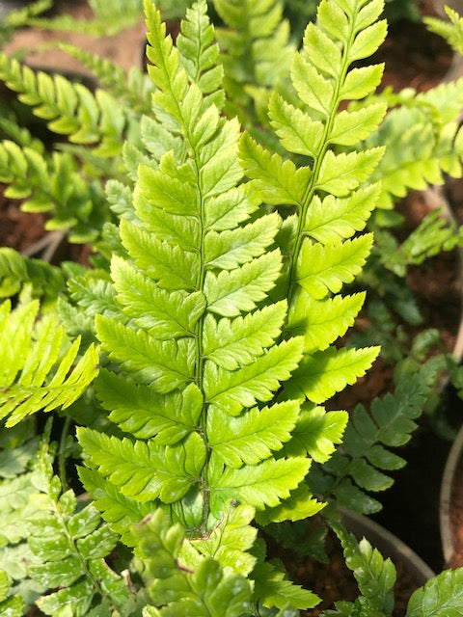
> The fern frond seen at 70,548 or the dark green fern frond seen at 374,444: which one is farther away from the camera?
dark green fern frond
> Is the fern frond seen at 70,548's width under 0.06 meters? Write 1 for yes and 0 for no.
1
